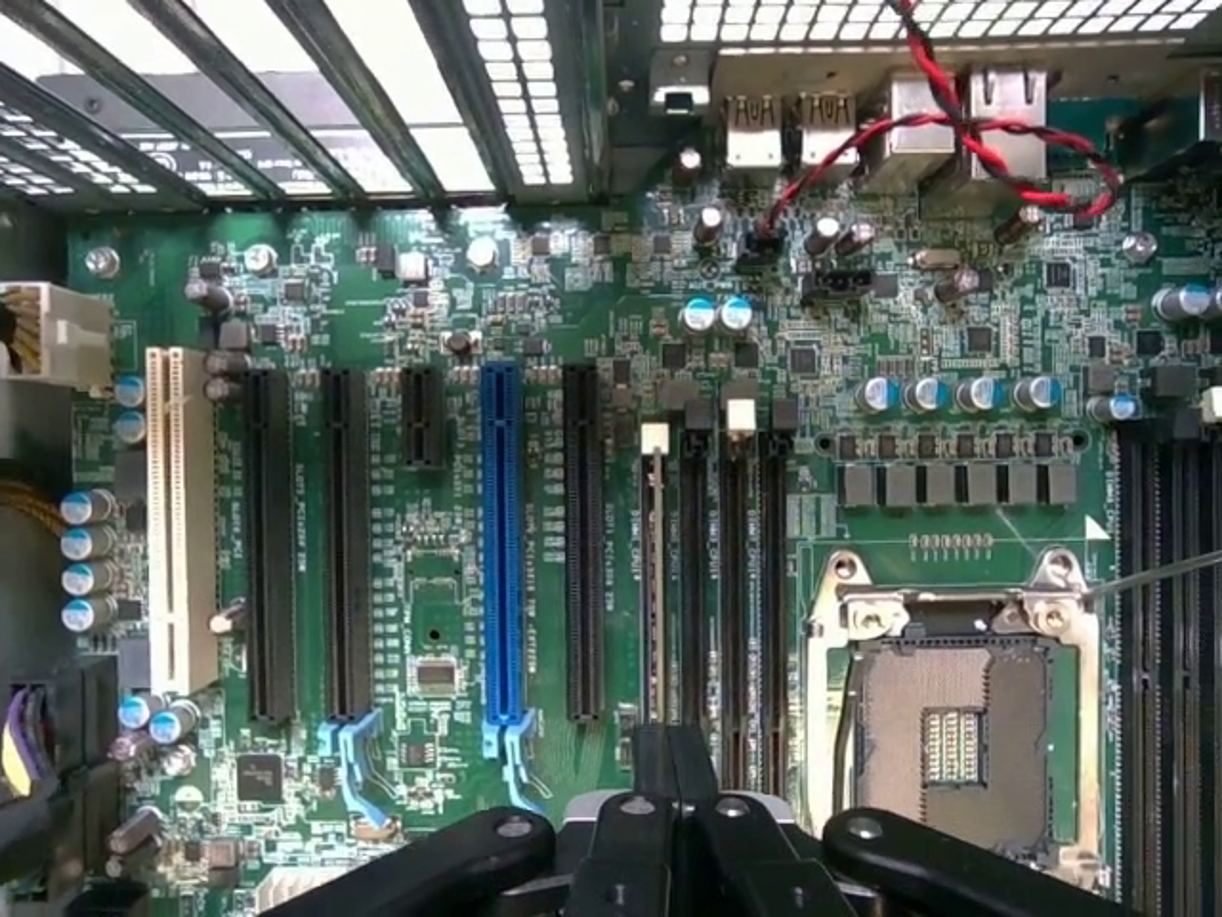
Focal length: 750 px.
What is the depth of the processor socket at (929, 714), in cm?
19.8
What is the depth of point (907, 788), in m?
0.194
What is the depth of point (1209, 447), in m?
0.189
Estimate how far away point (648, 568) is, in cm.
19.5
